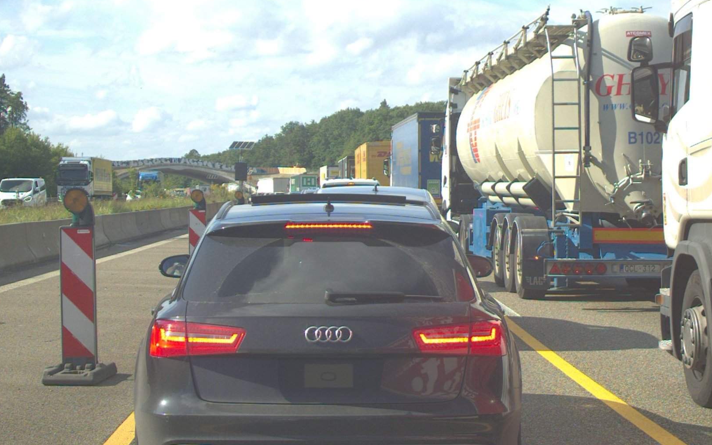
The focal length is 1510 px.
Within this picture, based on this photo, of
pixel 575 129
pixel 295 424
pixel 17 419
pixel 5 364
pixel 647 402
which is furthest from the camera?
pixel 575 129

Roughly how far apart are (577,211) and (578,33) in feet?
8.34

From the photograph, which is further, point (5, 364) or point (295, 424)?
point (5, 364)

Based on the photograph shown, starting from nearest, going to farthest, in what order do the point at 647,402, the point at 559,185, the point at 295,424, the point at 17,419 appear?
the point at 295,424
the point at 17,419
the point at 647,402
the point at 559,185

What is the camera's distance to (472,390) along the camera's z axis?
6.52 m

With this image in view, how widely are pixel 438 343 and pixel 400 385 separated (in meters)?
0.60

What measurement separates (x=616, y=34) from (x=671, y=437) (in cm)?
1011

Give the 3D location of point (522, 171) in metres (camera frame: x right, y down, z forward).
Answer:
(2.57, -0.78, 23.35)

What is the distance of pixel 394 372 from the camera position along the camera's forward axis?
20.9 ft

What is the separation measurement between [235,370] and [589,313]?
12.9 metres

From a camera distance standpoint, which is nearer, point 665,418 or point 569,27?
point 665,418

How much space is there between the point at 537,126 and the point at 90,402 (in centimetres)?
1066

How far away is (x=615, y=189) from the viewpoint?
18882mm

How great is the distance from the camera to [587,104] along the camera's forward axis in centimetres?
1866

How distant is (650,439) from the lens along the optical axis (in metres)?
9.30

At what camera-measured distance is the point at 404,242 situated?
6.89 m

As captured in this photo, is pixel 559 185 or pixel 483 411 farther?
pixel 559 185

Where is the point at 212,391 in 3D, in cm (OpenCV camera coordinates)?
(-62, 72, 651)

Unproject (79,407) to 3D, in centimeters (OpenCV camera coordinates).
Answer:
(-191, 128, 1046)

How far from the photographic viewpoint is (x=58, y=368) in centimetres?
1247

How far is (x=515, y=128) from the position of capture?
893 inches

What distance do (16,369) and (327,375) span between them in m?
6.81

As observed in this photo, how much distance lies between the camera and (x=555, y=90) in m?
18.9
